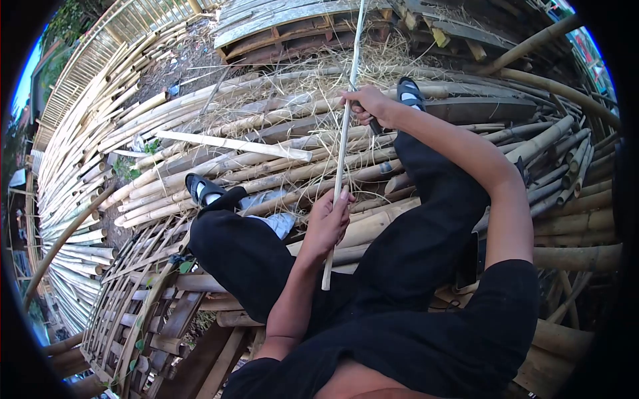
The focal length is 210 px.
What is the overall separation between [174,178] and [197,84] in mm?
910

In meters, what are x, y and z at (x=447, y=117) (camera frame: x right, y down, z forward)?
(0.580, -0.325, 0.721)

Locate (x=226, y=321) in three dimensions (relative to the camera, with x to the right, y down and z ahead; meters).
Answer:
(-0.313, 0.459, 0.560)

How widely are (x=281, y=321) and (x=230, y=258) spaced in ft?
0.498

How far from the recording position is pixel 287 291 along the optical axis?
33.1cm

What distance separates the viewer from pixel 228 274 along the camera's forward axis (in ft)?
1.086

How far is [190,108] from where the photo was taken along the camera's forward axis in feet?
3.322

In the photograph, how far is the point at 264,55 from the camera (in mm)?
1007

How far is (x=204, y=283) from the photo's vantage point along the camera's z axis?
50.8 cm

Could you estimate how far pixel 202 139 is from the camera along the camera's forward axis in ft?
2.710

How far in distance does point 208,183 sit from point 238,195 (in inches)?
6.60

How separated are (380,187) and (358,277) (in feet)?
1.367

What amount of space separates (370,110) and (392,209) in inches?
13.02

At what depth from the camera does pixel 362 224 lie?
54.3 cm

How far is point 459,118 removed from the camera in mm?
709

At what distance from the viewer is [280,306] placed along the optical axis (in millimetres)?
336

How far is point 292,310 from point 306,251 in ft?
0.396

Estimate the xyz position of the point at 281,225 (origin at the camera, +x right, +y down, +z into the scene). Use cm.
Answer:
(-12.2, 12.6, 73.1)
